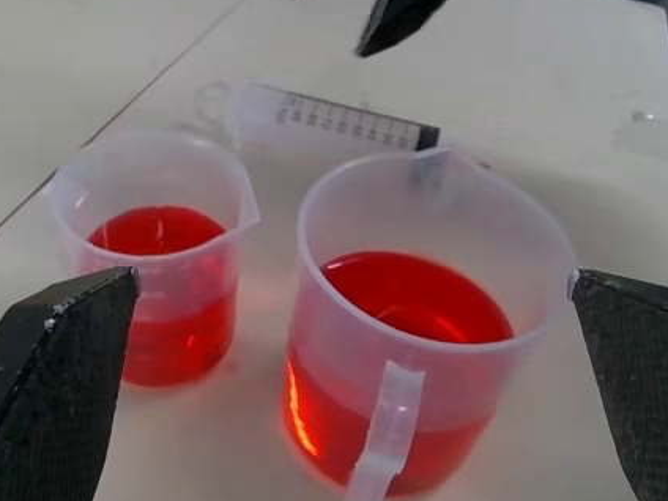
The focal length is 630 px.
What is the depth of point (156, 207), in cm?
27.7
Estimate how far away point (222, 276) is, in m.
0.237
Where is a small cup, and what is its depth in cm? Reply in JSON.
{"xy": [155, 270], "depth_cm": 21.6}
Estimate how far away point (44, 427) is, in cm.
6.7
